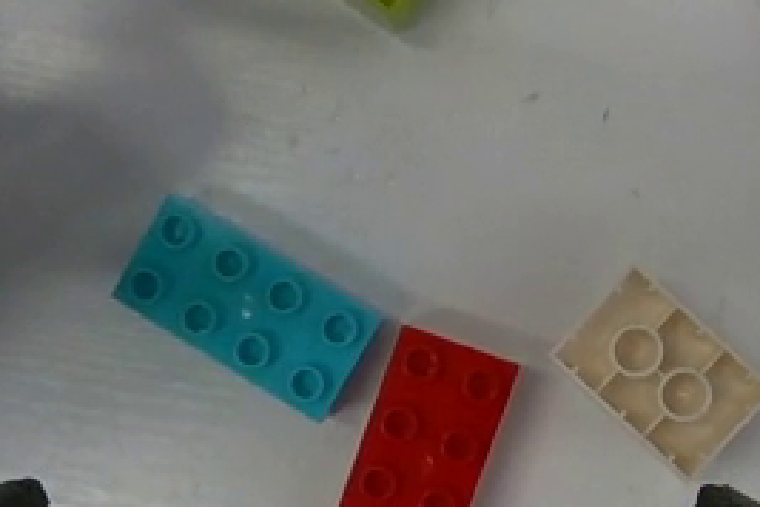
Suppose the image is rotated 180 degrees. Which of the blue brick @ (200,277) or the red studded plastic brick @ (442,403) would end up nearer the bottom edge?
The blue brick
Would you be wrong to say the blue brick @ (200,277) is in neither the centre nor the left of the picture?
Yes
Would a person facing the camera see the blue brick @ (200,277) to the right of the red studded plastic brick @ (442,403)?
Yes
